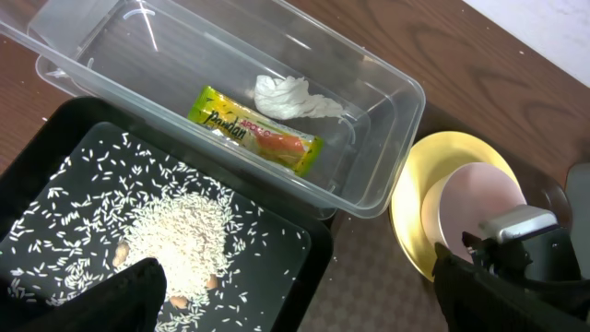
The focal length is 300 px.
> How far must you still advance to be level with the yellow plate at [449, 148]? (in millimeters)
~270mm
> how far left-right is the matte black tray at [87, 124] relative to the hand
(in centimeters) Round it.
Left: 20cm
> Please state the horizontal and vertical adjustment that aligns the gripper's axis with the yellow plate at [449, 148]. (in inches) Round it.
Right: 7in, down: 3in
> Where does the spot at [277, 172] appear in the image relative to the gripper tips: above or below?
Above
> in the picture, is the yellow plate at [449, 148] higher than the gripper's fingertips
Yes
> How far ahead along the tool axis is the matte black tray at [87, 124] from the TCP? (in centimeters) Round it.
~20cm
